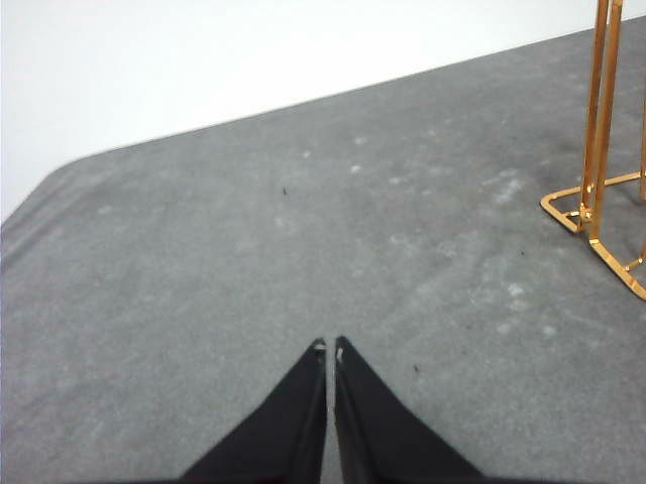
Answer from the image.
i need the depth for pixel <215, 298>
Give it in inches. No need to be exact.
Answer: 14 in.
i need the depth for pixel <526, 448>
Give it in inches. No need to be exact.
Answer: 8 in.
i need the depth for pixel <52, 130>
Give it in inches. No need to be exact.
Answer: 26 in.
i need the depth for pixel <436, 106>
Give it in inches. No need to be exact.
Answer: 22 in.
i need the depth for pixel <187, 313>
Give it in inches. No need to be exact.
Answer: 13 in.
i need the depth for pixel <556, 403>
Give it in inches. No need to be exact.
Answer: 9 in.
